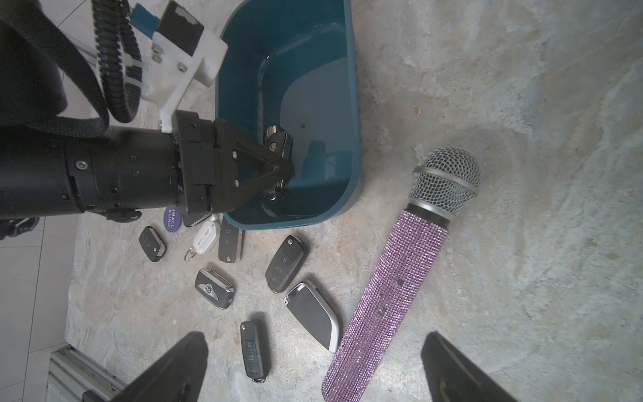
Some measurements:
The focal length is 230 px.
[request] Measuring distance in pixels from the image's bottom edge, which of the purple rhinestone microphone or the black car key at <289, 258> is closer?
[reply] The black car key
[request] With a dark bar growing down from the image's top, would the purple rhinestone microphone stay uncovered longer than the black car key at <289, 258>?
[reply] No
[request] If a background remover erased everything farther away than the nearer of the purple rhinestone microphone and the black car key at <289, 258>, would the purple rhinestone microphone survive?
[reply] Yes
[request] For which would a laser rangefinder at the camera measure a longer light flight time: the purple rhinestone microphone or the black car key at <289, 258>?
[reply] The black car key
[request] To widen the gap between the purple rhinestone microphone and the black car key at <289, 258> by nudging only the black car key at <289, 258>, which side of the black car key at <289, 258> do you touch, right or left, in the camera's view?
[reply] Right
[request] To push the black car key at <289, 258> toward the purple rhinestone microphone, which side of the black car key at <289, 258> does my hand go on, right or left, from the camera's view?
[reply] Left
